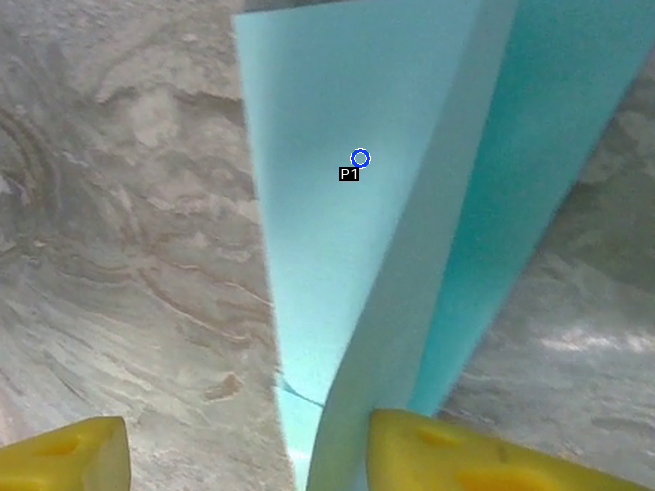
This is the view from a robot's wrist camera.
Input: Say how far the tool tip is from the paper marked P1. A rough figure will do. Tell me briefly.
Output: Close to 0.06 meters.
